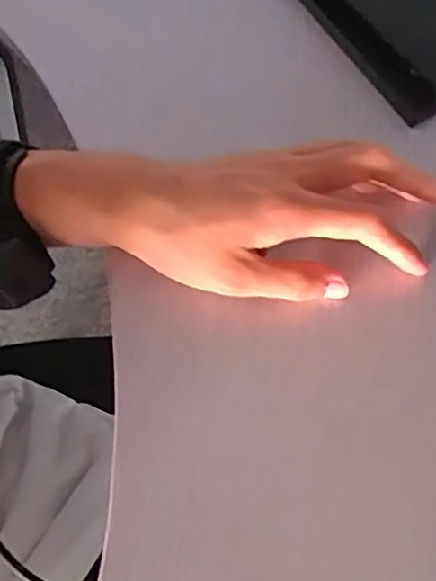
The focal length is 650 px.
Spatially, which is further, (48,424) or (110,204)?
(48,424)

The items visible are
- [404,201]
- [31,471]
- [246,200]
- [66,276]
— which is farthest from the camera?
[66,276]

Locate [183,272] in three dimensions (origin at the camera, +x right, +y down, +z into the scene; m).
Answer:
(-0.017, -0.009, 0.325)

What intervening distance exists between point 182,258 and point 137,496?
4.58 inches

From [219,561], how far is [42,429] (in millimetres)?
252

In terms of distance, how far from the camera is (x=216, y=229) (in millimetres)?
307

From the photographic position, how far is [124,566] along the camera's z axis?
30.1 cm

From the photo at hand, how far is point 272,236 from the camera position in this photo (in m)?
0.309

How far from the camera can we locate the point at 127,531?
1.007 ft

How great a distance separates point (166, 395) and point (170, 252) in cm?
7.5

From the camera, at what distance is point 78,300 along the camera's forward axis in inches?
46.56

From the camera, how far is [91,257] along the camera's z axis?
1.214 meters

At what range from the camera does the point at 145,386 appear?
1.114 feet

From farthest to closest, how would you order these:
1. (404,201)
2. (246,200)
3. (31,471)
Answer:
(31,471)
(404,201)
(246,200)

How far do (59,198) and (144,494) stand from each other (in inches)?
6.00

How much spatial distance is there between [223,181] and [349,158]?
0.207 ft

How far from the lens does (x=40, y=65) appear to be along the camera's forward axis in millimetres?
905

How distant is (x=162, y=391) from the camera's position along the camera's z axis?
339 mm

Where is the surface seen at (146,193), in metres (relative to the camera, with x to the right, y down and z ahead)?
(-0.034, -0.047, 0.320)

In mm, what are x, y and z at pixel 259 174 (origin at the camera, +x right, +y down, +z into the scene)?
(20, -56, 314)

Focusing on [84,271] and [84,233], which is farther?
[84,271]

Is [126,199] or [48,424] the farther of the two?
[48,424]

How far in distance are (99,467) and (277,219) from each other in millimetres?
255
